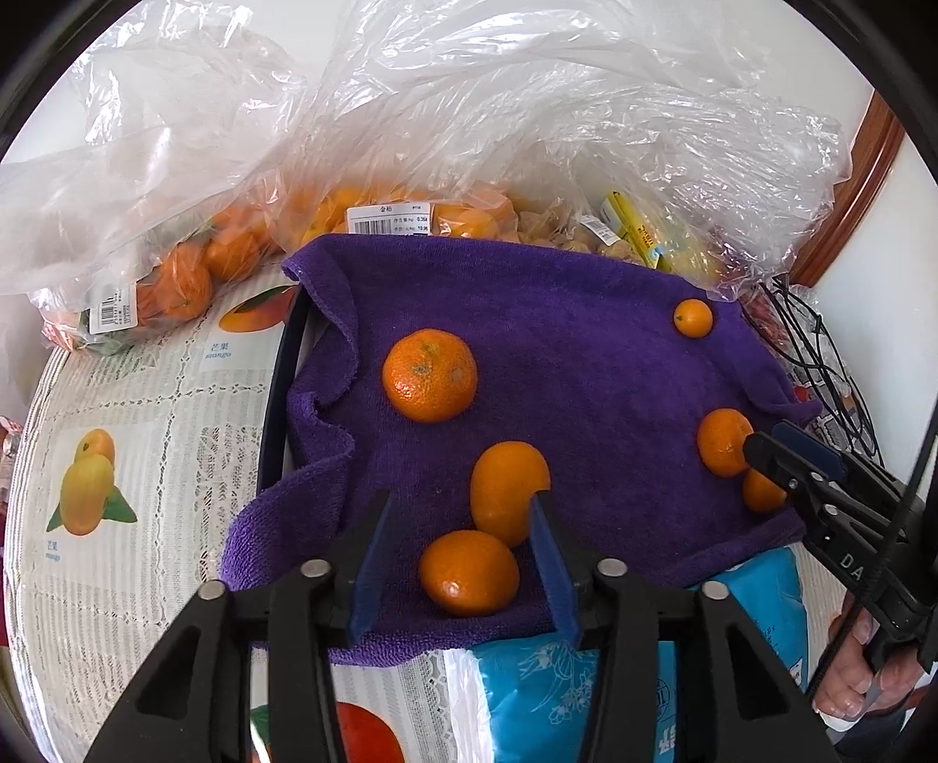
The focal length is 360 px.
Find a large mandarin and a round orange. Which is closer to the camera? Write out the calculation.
Large mandarin: pixel (430, 376), depth ≈ 14.8 cm
Round orange: pixel (469, 573), depth ≈ 10.6 cm
Depths: 10.6 < 14.8
Closer: round orange
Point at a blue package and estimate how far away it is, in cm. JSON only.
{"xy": [557, 693], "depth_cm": 6.8}
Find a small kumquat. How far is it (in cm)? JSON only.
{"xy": [693, 317], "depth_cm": 23.6}
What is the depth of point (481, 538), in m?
0.116
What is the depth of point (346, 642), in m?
0.061
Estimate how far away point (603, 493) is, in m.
0.165
